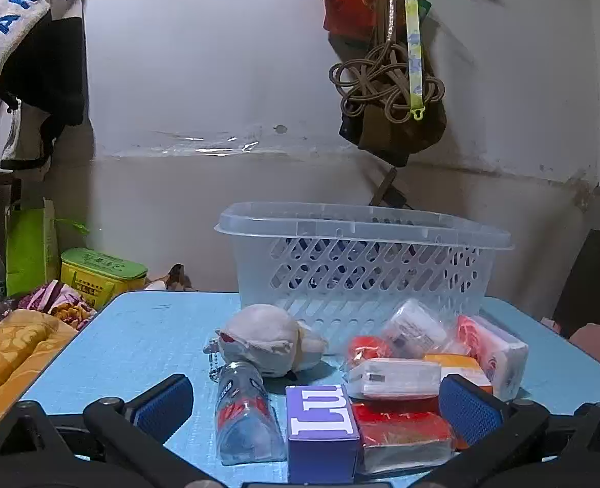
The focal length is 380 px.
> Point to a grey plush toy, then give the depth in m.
(264, 342), 0.268 meters
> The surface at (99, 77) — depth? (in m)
The surface at (99, 77) lies at roughly 1.077 meters from the camera.
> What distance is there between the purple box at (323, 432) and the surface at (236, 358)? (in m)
The purple box at (323, 432) and the surface at (236, 358) are 0.109 meters apart.
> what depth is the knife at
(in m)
I can't spot any knife.
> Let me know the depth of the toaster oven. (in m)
This image doesn't seem to have a toaster oven in it.
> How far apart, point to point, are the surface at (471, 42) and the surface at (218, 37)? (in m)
distance from the surface at (471, 42) to the surface at (218, 37) is roughly 0.826 meters
